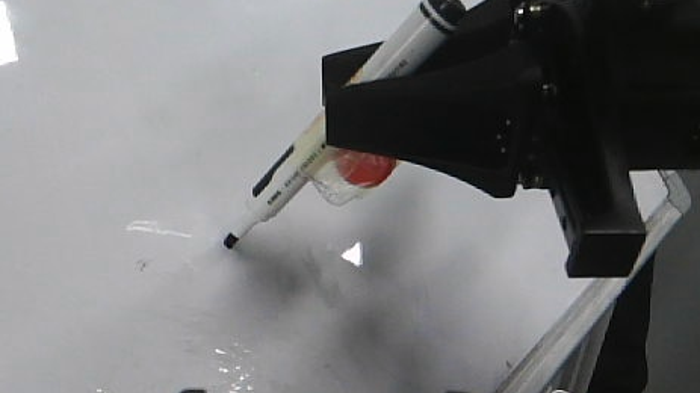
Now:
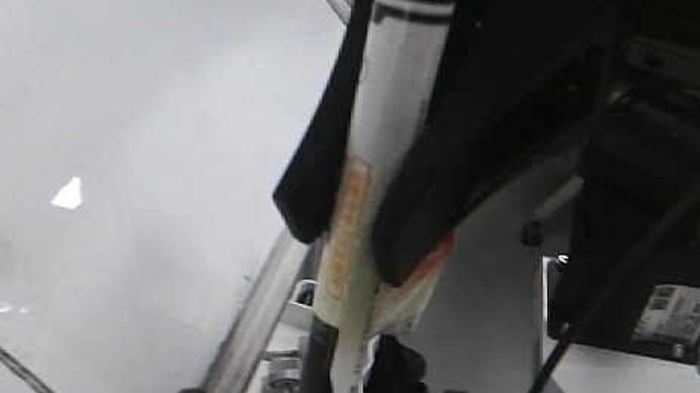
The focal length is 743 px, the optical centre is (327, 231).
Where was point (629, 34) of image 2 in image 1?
moved
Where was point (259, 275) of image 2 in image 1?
[520, 363]
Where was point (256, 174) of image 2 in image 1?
[536, 275]
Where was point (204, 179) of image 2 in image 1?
[491, 269]
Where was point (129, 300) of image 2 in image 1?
[411, 352]
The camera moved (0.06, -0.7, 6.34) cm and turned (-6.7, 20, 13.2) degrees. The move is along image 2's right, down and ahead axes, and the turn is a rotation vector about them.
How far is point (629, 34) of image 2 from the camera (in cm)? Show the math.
Same point in image 1: it moved, so can't triangulate
Depth by eye ≈ 16.5 cm
